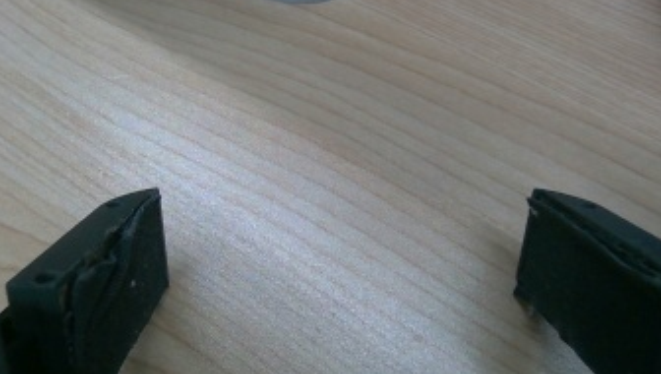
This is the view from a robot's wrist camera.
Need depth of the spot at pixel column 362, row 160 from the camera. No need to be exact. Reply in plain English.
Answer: I'd say 115mm.
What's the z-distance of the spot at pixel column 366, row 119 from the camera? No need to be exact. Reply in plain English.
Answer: Somewhere near 122mm.
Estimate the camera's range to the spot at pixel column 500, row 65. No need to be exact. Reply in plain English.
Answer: Roughly 133mm.
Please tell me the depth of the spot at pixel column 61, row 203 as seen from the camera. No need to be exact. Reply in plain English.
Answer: 105mm from the camera.
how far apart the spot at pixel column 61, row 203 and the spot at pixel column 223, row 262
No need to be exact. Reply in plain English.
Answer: 46mm
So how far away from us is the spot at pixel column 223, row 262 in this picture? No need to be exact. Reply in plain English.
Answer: It's about 100mm away.
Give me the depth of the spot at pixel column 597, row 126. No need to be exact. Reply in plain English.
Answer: Maybe 124mm.
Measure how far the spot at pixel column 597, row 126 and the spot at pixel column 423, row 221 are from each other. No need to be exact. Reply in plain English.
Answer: roughly 60mm
